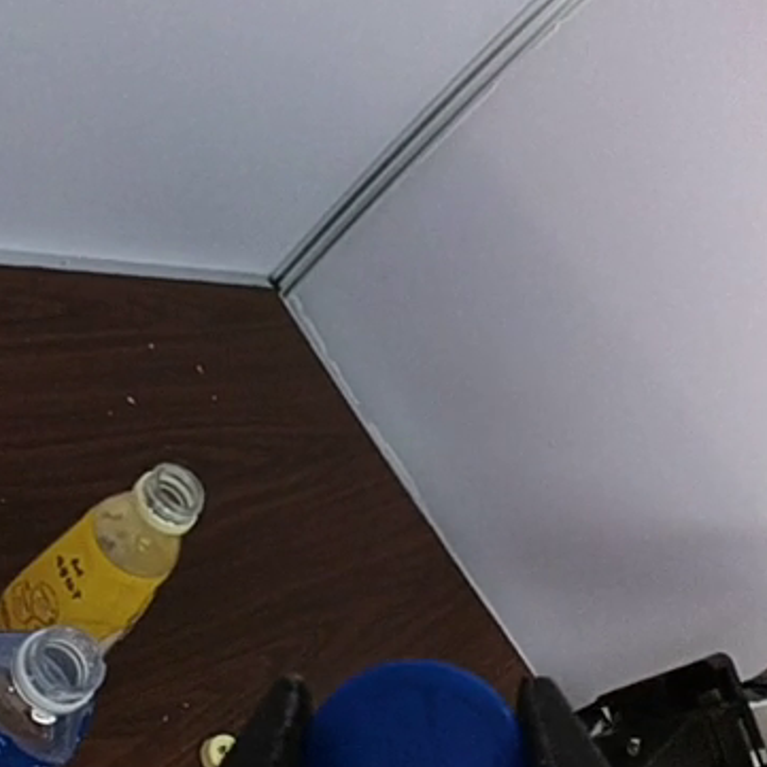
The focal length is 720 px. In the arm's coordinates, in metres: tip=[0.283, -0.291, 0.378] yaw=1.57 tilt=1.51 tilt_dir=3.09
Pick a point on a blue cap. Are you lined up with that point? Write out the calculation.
Blue cap: pixel (413, 744)
Going straight down, the gripper lands at: (413, 711)
Gap right in the picture: about -0.008 m
Gap up in the picture: about -0.012 m
Picture right, in the arm's axes = (cos(yaw), sin(yaw)) = (cos(1.57), sin(1.57)) = (0.001, 1.000)
Picture up, in the arm's axes = (-sin(yaw), cos(yaw)) = (-1.000, 0.001)
Move = gap right * picture right + gap up * picture up = -0.008 * (0.001, 1.000) + (-0.012) * (-1.000, 0.001) = (0.012, -0.008) m
New position = tip + move = (0.283, -0.291) + (0.012, -0.008) = (0.295, -0.299) m
Distance to move = sqrt(0.012^2 + (-0.008)^2) = 0.014 m
Lined up (within 0.02 m)? 0.014 < 0.02, so yes
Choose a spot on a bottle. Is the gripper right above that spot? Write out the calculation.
Bottle: pixel (96, 578)
Going straight down, the gripper lands at: (413, 711)
Gap right in the picture: about -0.012 m
Gap up in the picture: about 0.150 m
Picture right, in the arm's axes = (cos(yaw), sin(yaw)) = (cos(1.57), sin(1.57)) = (0.001, 1.000)
Picture up, in the arm's axes = (-sin(yaw), cos(yaw)) = (-1.000, 0.001)
Move = gap right * picture right + gap up * picture up = -0.012 * (0.001, 1.000) + 0.150 * (-1.000, 0.001) = (-0.150, -0.012) m
New position = tip + move = (0.283, -0.291) + (-0.150, -0.012) = (0.133, -0.303) m
Distance to move = sqrt((-0.150)^2 + (-0.012)^2) = 0.150 m
Lined up (within 0.02 m)? 0.150 >= 0.02, so no
